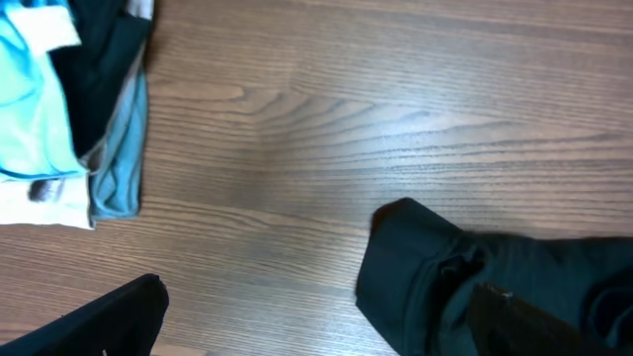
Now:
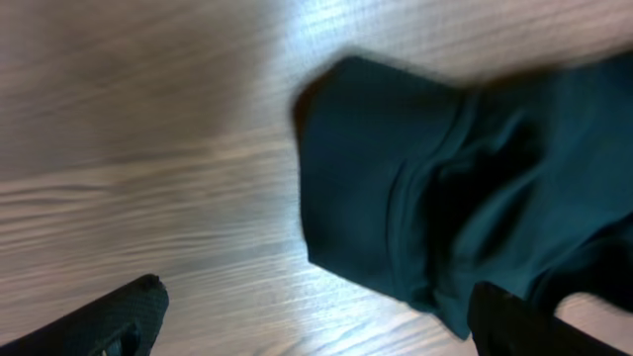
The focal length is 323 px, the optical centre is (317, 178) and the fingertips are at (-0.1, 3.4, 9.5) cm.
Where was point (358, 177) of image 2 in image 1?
[397, 263]
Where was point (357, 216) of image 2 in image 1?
[390, 287]
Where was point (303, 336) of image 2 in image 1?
out of view
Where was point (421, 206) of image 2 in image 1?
[428, 294]
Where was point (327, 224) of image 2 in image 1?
[372, 286]
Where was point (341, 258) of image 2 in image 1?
[374, 311]
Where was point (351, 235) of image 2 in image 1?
[384, 298]
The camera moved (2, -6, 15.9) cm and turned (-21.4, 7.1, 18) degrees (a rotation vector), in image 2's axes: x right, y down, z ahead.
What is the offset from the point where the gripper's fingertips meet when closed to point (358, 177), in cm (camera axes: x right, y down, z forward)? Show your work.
In image 1: (397, 263)
Lens distortion: small
With the camera's turn undone = (397, 263) rotated by (21.4, -7.1, -18) degrees = (358, 120)
Disparity in y = 120 - 177 = -57 px
Pixels from centre = 120 - 178 = -58 px
Depth = (focal length · move down - pixels from centre · move ahead) / disparity = (323 · (-6) - (-58) · 15.9) / (-57) = (-1938 - (-922.2)) / (-57) = -1015.8 / (-57) = 17.8 cm
Right of the camera = (x - centre x) · depth / focal length = (358 - 317) · 17.8 / 323 = 2.3 cm
Down from the camera = (y - centre y) · depth / focal length = (177 - 178) · 17.8 / 323 = -0.1 cm
From the fingertips = (right, down, depth) - fingertips = (2.3, -0.1, 17.8) - (-0.1, 3.4, 9.5) = (2.4, -3.5, 8.3) cm
Between the fingers? no
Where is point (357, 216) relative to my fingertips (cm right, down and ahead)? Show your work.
In image 1: (390, 287)
Lens distortion: small
With the camera's turn undone = (390, 287) rotated by (21.4, -7.1, -18) degrees = (357, 143)
Disparity in y = 143 - 216 = -73 px
Pixels from centre = 143 - 178 = -35 px
Depth = (focal length · move down - pixels from centre · move ahead) / disparity = (323 · (-6) - (-35) · 15.9) / (-73) = (-1938 - (-556.5)) / (-73) = -1381.5 / (-73) = 18.9 cm
Right of the camera = (x - centre x) · depth / focal length = (357 - 317) · 18.9 / 323 = 2.3 cm
Down from the camera = (y - centre y) · depth / focal length = (216 - 178) · 18.9 / 323 = 2.2 cm
From the fingertips = (right, down, depth) - fingertips = (2.3, 2.2, 18.9) - (-0.1, 3.4, 9.5) = (2.4, -1.2, 9.4) cm
Between the fingers? no
